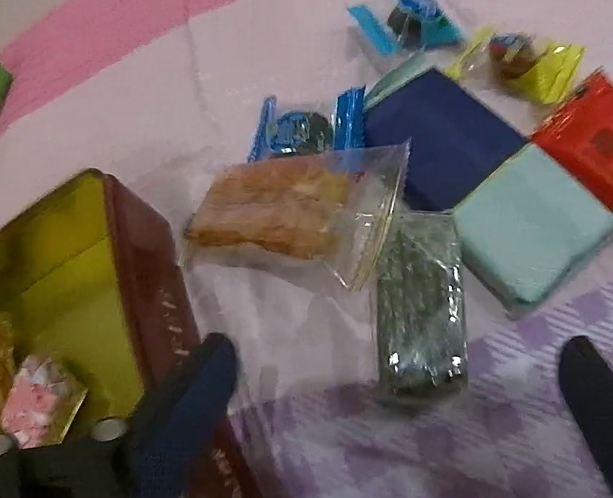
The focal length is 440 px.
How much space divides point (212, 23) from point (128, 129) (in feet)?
0.31

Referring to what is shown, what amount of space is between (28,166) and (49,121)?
39 mm

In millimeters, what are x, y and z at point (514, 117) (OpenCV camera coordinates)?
(102, -65, 193)

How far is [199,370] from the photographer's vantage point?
9.7cm

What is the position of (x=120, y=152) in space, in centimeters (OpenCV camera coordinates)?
(-11.9, -5.7, 25.5)

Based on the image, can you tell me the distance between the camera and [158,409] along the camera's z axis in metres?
0.08

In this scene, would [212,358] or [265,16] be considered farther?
[265,16]

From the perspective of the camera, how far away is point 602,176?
0.510 feet

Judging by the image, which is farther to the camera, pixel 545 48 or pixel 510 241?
pixel 545 48

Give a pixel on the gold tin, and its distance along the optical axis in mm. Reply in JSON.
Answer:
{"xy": [39, 248], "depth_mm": 210}

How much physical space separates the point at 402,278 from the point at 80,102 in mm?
275

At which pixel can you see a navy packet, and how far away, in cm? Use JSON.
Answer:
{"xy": [445, 137], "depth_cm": 18.4}

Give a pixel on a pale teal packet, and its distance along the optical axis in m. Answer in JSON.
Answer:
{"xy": [531, 226], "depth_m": 0.161}

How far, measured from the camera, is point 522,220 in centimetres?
16.3

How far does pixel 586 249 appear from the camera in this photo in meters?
0.15

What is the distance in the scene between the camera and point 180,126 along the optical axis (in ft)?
0.81

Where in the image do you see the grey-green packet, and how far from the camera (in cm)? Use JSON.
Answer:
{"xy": [420, 305], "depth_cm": 14.8}

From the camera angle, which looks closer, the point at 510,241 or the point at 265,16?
the point at 510,241

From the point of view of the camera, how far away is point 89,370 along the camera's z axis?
20.9 cm

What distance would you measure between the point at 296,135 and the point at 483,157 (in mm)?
87

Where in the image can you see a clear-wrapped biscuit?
(281, 209)

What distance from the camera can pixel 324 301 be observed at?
0.19 meters
